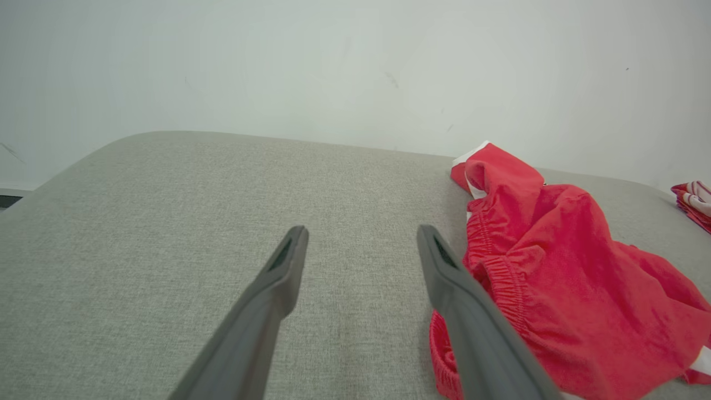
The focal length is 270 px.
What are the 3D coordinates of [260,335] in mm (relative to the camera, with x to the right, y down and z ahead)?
(-22, 35, 65)

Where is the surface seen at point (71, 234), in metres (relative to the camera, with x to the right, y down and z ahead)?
(-0.228, 0.036, 0.210)

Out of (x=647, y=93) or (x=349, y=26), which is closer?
(x=349, y=26)

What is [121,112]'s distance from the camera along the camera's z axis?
0.577 meters

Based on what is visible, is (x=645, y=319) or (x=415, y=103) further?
(x=415, y=103)

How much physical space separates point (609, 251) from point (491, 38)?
1.632 ft

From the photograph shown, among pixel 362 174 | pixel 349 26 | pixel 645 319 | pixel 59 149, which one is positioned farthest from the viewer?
pixel 59 149

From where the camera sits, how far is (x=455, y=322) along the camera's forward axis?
0.230 feet

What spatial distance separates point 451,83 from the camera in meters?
0.584

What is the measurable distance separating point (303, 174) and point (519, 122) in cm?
57.0

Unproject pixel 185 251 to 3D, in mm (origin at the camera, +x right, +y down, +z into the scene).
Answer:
(-128, 47, 205)

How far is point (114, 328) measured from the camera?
0.154 meters

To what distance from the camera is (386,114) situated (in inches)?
23.94

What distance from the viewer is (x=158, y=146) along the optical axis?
35.9 cm

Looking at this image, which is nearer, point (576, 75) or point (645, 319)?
point (645, 319)

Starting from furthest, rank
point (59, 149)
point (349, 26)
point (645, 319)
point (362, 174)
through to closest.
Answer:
1. point (59, 149)
2. point (349, 26)
3. point (362, 174)
4. point (645, 319)

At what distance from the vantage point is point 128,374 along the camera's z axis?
0.137 metres

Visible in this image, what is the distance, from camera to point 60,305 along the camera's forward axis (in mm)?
160

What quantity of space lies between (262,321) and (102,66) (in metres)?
0.726

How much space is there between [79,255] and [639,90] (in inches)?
40.26

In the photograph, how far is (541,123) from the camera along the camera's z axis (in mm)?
645

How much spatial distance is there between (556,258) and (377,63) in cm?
47.3

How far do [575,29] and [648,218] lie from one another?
16.43 inches
